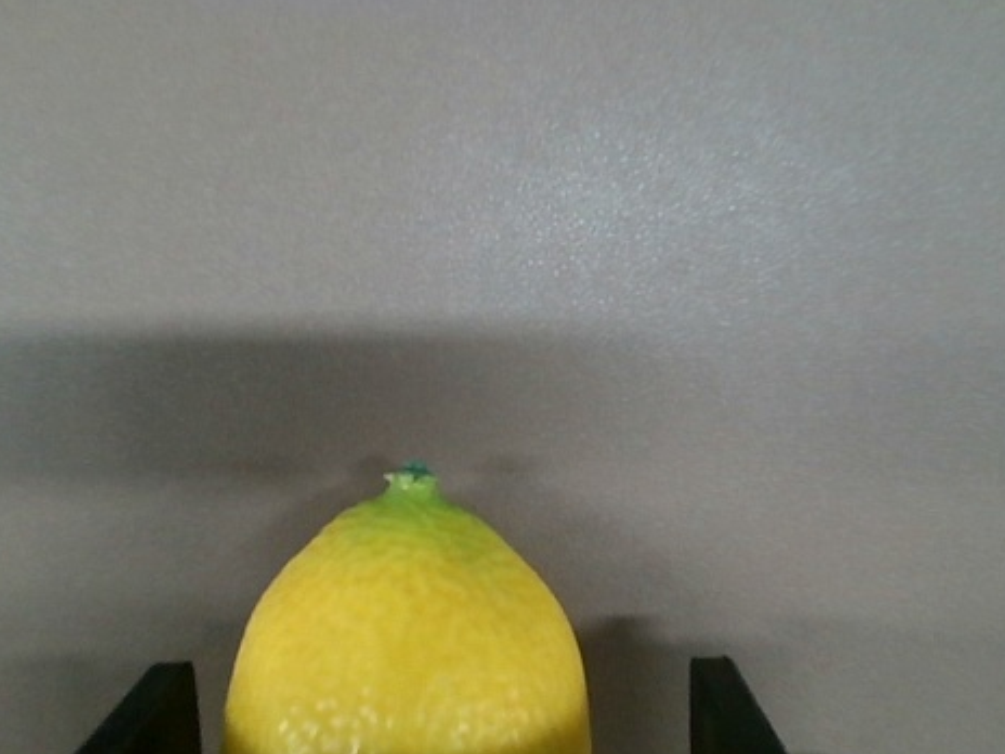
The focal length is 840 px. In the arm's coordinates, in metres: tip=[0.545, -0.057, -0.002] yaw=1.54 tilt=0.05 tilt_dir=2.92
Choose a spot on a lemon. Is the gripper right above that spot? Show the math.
Lemon: pixel (406, 744)
Where the gripper would land: (446, 672)
Error right in the image ~ -0.002 m
Error up in the image ~ 0.011 m, ignoring height (the point only appears below the landing spot because of the viewpoint)
Image right, in the arm's axes = (cos(yaw), sin(yaw)) = (cos(1.54), sin(1.54)) = (0.031, 1.000)
Image up, in the arm's axes = (-sin(yaw), cos(yaw)) = (-1.000, 0.031)
Move = error right * image right + error up * image up = -0.002 * (0.031, 1.000) + 0.011 * (-1.000, 0.031) = (-0.011, -0.002) m
New position = tip + move = (0.545, -0.057) + (-0.011, -0.002) = (0.534, -0.059) m
Distance to move = sqrt((-0.011)**2 + (-0.002)**2) = 0.011 m
Lined up (within 0.02 m)? 0.011 < 0.02, so yes
